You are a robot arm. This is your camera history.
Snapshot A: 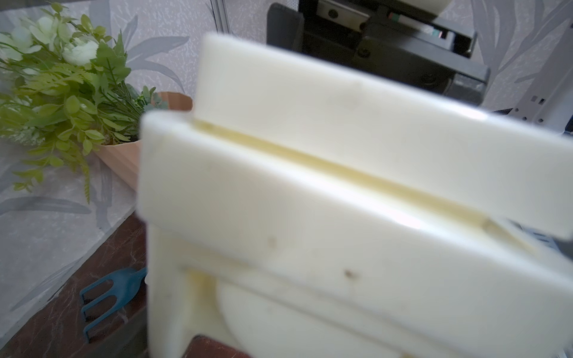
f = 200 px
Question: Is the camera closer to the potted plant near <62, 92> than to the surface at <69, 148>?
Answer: yes

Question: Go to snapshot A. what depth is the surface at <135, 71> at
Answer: Around 18.3 inches.

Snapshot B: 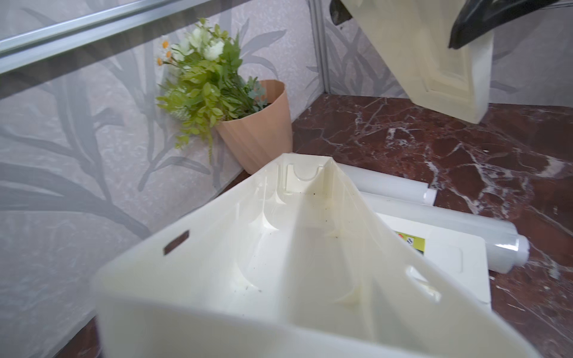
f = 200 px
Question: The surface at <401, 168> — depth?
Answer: That's 18.2 inches.

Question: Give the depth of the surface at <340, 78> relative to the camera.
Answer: 32.7 inches or so.

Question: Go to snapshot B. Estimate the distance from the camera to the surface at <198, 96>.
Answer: It's about 14.5 inches away.

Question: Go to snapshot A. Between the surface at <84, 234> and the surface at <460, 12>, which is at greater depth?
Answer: The surface at <460, 12> sits farther back.

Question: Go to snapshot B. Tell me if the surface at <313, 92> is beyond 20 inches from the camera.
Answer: yes

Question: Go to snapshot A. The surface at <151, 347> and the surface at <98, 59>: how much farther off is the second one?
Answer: It's 7.5 inches farther away.

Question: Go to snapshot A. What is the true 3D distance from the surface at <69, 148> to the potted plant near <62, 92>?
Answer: It's about 3.4 inches.

